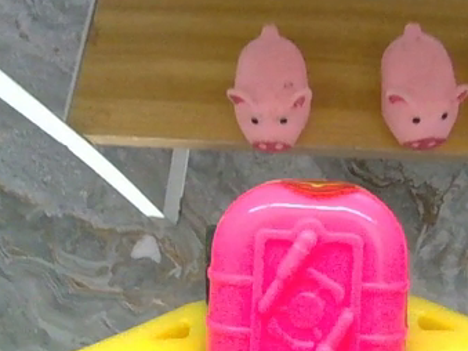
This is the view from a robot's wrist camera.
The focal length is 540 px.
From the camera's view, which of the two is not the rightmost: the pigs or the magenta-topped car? The magenta-topped car
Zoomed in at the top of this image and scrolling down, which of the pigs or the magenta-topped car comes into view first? The pigs
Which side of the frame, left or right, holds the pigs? Right
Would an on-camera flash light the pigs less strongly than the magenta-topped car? Yes
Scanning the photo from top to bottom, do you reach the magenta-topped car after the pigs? Yes
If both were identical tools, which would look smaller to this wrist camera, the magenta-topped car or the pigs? The pigs
